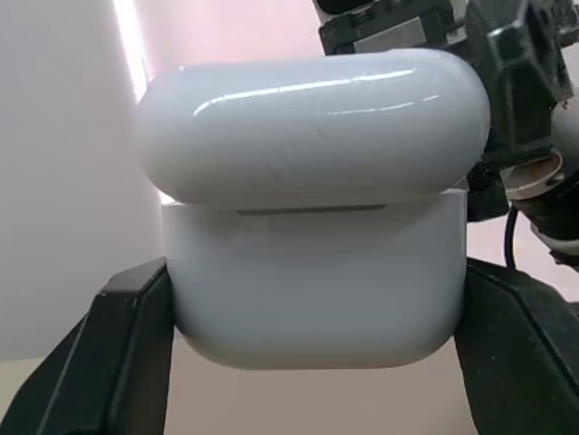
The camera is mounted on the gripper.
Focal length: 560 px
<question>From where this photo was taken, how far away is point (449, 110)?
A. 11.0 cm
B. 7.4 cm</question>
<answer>B. 7.4 cm</answer>
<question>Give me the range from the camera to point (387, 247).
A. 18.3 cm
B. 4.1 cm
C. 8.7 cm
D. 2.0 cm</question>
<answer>C. 8.7 cm</answer>
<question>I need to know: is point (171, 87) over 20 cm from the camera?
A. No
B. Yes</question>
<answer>A. No</answer>
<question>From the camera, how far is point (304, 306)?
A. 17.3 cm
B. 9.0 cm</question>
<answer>B. 9.0 cm</answer>
